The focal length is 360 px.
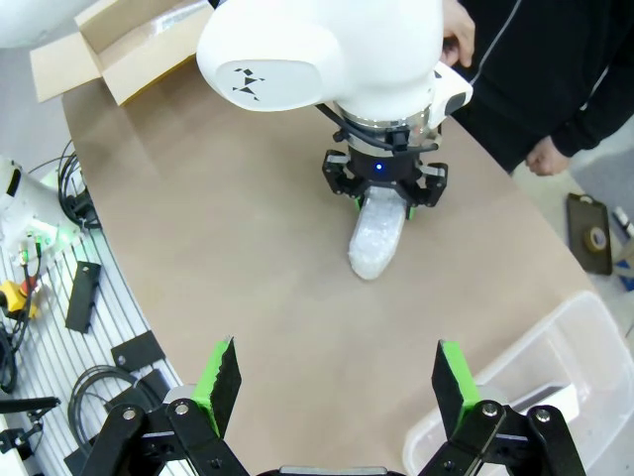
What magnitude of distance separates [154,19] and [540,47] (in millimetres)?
844

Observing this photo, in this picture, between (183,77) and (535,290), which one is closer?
(535,290)

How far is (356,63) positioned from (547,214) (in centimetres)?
174.4

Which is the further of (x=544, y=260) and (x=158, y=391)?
(x=158, y=391)

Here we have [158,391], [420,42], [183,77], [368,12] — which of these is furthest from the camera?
[183,77]

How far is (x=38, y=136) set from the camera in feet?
5.760

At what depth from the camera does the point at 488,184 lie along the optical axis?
1.730 feet

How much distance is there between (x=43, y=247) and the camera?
649mm

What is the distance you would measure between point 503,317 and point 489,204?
0.177 m

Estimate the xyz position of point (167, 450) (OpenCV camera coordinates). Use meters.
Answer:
(-0.043, 0.060, 0.087)

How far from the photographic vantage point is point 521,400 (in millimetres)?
419

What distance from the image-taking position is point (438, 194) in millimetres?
381

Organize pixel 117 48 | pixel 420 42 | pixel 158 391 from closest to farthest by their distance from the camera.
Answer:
pixel 420 42 → pixel 158 391 → pixel 117 48

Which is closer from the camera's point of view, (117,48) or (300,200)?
(300,200)

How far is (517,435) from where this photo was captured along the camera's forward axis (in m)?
0.078

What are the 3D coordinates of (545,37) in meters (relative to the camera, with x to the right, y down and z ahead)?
(0.360, -0.329, 0.414)

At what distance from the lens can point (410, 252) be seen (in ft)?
1.639

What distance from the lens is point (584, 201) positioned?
152.3 centimetres

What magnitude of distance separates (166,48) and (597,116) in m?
0.765

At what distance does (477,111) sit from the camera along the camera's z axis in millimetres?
632

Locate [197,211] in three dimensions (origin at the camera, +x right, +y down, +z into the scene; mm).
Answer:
(-184, -53, 534)

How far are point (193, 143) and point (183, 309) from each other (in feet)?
0.924

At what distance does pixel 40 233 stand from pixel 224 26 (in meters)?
0.710
